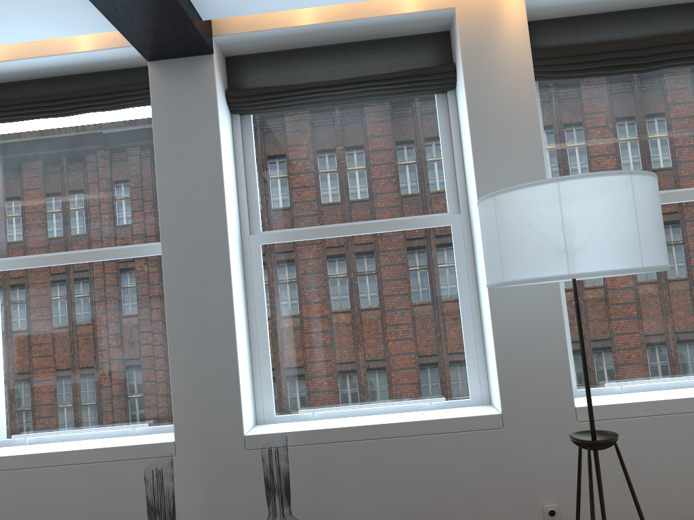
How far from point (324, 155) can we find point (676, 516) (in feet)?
9.36

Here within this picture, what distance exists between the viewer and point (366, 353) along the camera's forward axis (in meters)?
3.69

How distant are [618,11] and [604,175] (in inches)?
84.6

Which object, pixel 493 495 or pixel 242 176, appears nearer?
pixel 493 495

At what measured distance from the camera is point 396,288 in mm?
3712

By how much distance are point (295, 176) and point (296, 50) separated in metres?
0.80

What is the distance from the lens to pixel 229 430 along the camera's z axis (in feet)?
11.1

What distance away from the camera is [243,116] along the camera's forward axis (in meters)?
3.88

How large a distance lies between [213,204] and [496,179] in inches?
63.8

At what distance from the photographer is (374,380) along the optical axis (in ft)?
12.1

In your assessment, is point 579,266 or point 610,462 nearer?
point 579,266

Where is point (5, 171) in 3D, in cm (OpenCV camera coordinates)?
(-225, -58, 395)

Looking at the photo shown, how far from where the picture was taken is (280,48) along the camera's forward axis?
3.79 metres

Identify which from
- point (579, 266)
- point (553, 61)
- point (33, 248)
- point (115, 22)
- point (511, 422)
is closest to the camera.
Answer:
point (579, 266)

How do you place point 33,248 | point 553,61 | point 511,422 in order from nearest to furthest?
1. point 511,422
2. point 553,61
3. point 33,248

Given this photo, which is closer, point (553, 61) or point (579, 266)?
point (579, 266)

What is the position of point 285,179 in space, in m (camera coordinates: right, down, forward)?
(-0.39, -0.52, 3.84)

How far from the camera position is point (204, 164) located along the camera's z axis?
3.50 m

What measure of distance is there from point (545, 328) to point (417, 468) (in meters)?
1.04

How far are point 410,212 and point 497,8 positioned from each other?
1281mm

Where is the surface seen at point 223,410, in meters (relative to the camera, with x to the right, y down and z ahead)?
(-0.70, 0.85, 3.38)

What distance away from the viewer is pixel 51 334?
12.5 feet

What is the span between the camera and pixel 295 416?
3.68 m
